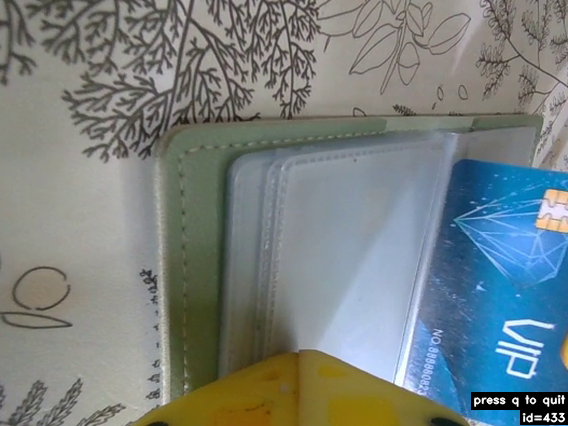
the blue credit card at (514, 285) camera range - 12 centimetres
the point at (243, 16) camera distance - 7 centimetres
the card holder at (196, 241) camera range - 7 centimetres
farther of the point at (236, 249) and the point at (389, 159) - the point at (389, 159)
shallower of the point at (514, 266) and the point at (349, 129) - the point at (349, 129)
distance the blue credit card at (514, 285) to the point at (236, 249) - 8 centimetres
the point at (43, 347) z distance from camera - 6 centimetres
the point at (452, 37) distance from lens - 11 centimetres
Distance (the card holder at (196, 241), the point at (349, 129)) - 4 centimetres
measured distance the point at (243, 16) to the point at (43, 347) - 6 centimetres
